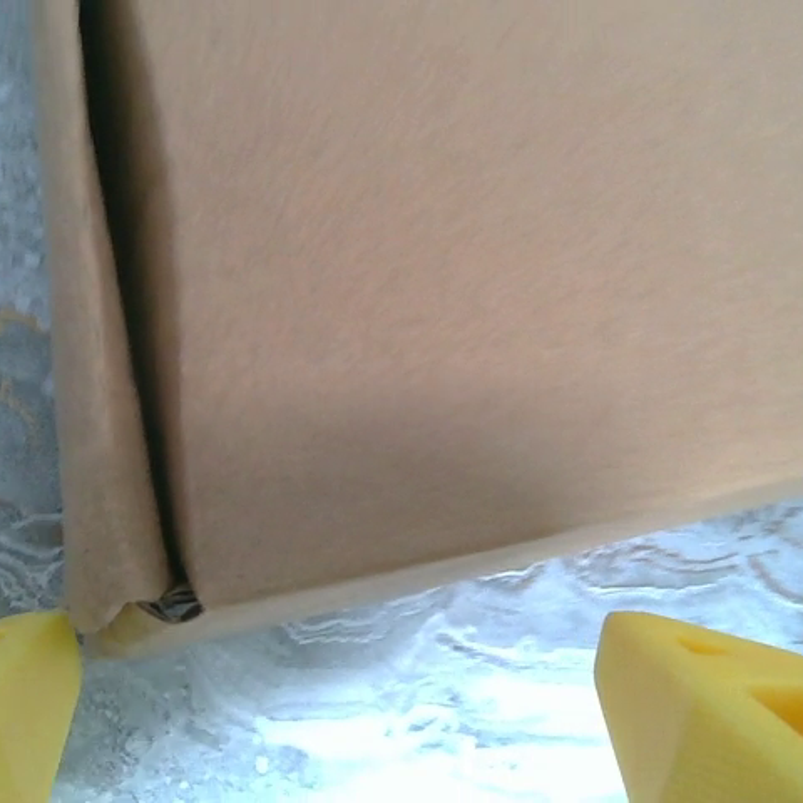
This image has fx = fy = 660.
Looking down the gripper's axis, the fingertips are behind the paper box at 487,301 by 24 mm.
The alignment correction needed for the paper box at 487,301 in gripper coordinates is 22 mm to the right and 44 mm up.
